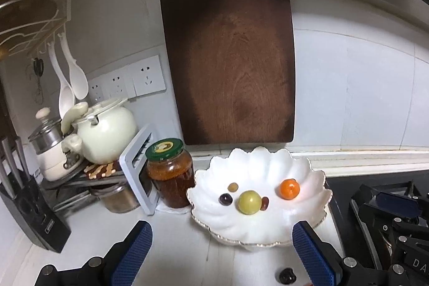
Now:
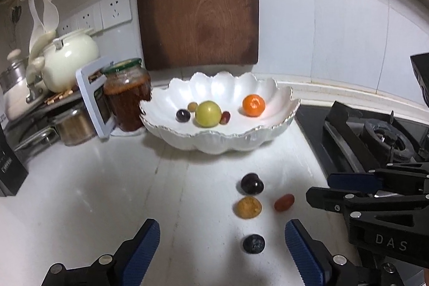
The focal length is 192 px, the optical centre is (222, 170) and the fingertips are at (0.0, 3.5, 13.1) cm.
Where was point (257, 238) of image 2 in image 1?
out of view
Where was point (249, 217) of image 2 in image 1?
out of view
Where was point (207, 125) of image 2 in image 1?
[249, 213]
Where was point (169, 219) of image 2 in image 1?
out of view
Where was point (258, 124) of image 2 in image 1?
[294, 212]
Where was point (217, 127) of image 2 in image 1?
[258, 213]
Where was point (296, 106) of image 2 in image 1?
[328, 197]
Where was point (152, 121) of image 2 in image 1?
[199, 214]
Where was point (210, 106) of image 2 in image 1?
[251, 197]
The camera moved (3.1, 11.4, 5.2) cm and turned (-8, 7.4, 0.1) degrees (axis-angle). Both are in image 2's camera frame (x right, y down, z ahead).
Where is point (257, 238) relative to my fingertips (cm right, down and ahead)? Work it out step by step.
Same point in image 1: out of view, so can't triangulate
Estimated depth ≈ 18.6 cm
Right of the camera ≈ 3.6 cm
Down from the camera ≈ 7.0 cm
Offset = (right, down, depth) - fingertips = (3.6, 7.0, 18.6) - (0.0, 3.5, 13.1) = (3.6, 3.5, 5.5) cm
Between the fingers? no
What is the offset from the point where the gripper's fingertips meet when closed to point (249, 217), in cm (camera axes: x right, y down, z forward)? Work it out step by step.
Same point in image 1: out of view, so can't triangulate
Estimated depth ≈ 21.0 cm
Right of the camera ≈ 3.1 cm
Down from the camera ≈ 5.3 cm
Offset = (right, down, depth) - fingertips = (3.1, 5.3, 21.0) - (0.0, 3.5, 13.1) = (3.1, 1.8, 7.9) cm
Between the fingers? no
